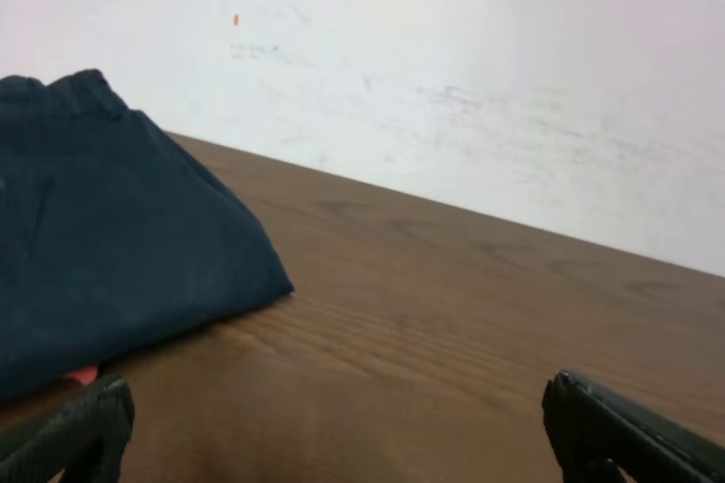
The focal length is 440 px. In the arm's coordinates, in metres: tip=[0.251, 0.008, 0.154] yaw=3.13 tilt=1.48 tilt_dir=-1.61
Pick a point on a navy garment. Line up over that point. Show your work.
Navy garment: pixel (87, 247)
Spot straight below the gripper: below the picture
Gap right in the picture ≈ -0.126 m
Gap up in the picture ≈ 0.149 m
Picture right, in the arm's axes = (cos(yaw), sin(yaw)) = (cos(3.13), sin(3.13)) = (-1.000, 0.012)
Picture up, in the arm's axes = (-sin(yaw), cos(yaw)) = (-0.012, -1.000)
Move = gap right · picture right + gap up · picture up = -0.126 · (-1.000, 0.012) + 0.149 · (-0.012, -1.000) = (0.124, -0.151) m
New position = tip + move = (0.251, 0.008) + (0.124, -0.151) = (0.375, -0.143) m
Length of the move = √(0.124² + (-0.151)²) = 0.195 m
Lined up before moving (within 0.02 m)? 0.195 ≥ 0.02, so no
